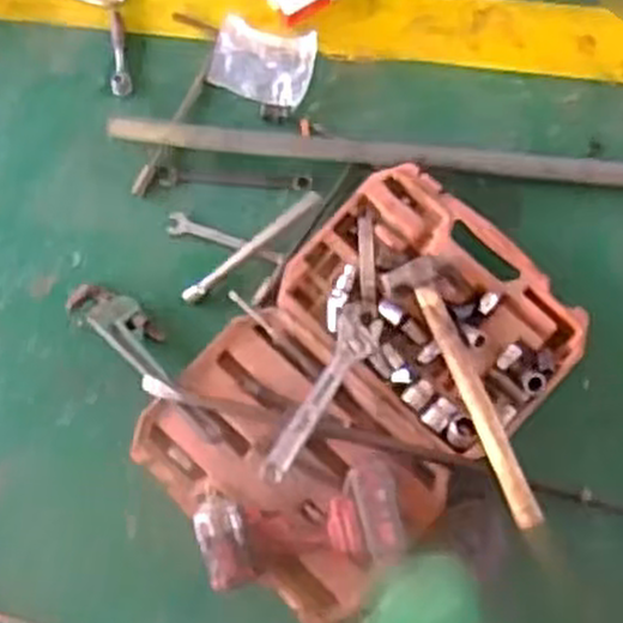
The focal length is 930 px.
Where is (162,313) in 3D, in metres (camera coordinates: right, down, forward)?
(-0.214, 0.003, 1.342)

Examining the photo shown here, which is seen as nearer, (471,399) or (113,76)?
(471,399)

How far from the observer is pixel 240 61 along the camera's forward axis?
4.625 feet

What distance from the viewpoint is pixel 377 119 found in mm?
1425

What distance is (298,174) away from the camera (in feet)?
4.544

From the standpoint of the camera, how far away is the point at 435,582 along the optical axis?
3.545ft

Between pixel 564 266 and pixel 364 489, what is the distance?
46.0 cm

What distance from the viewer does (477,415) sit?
1.235 meters

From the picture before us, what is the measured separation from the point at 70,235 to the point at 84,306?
126mm

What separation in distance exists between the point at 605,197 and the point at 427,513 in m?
0.553

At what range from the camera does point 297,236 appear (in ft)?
4.439

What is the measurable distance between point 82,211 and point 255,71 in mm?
334

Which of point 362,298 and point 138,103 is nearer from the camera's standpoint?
point 362,298

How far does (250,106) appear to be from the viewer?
55.51 inches

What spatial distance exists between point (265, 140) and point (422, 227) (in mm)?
273

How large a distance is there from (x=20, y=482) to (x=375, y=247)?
598 mm

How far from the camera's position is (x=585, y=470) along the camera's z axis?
1295 mm

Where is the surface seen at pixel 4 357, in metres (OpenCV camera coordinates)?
(-0.441, 0.066, 1.339)

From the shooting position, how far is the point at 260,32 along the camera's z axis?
140.0cm

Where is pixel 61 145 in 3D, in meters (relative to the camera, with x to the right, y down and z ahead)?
(-0.380, -0.252, 1.429)

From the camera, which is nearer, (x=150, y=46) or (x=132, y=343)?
(x=132, y=343)
